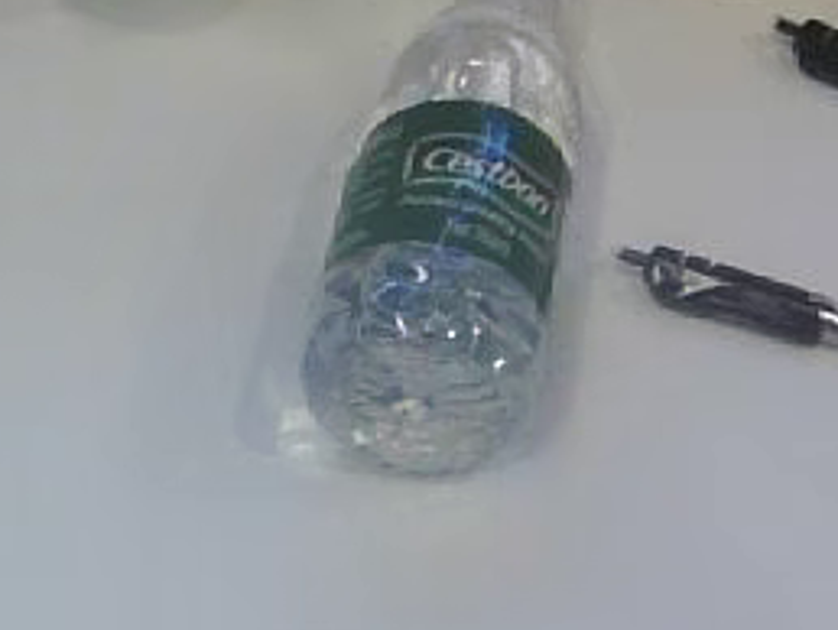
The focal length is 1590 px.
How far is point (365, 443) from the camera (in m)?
0.412
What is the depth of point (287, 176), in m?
0.493
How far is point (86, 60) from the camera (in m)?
0.539
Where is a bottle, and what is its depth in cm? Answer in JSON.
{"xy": [420, 362], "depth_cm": 38.4}
